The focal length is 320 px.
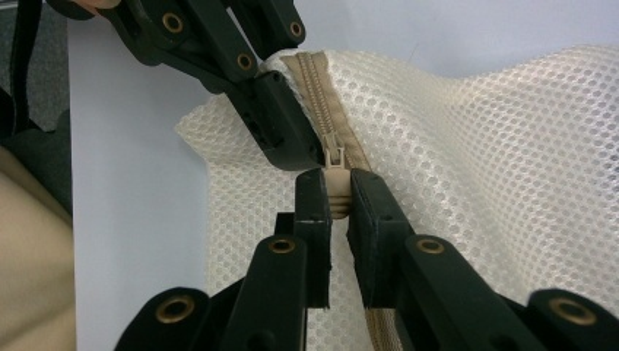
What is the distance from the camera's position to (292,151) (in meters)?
0.107

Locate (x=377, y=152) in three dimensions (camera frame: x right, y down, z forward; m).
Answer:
(0.022, -0.007, 0.102)

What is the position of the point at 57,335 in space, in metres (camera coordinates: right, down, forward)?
(-0.133, 0.085, 0.166)

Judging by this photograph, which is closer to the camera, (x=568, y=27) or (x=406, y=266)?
(x=406, y=266)

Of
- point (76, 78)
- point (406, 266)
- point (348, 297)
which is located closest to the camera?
point (406, 266)

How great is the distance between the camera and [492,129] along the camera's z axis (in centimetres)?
15.6

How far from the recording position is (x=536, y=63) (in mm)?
149

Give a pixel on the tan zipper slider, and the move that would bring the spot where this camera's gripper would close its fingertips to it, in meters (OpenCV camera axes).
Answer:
(336,163), offset (0.000, -0.010, -0.012)

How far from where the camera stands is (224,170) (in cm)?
15.4

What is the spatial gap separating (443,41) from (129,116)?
0.173 m

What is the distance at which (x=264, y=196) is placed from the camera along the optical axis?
145mm

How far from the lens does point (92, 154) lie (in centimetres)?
16.1

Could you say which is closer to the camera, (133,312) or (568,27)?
(133,312)

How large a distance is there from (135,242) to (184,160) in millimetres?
46

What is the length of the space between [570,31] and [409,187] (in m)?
0.165

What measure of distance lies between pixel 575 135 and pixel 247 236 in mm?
156

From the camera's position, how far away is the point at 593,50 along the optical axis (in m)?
0.142

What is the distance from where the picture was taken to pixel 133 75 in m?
0.170
